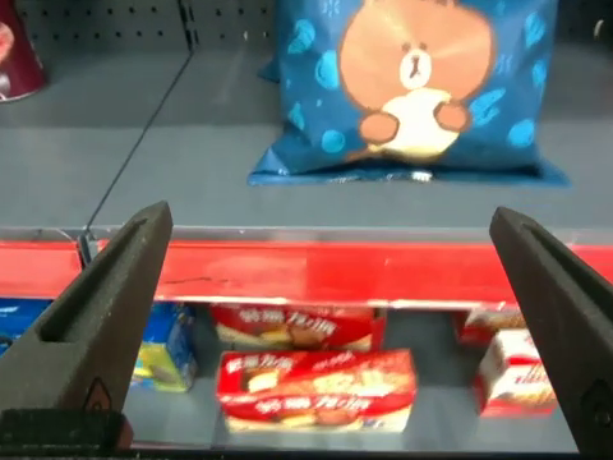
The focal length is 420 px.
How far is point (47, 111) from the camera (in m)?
0.386
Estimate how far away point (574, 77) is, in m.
0.387
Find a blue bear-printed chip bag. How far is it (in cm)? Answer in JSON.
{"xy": [413, 76], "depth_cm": 24.2}
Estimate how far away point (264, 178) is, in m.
0.288
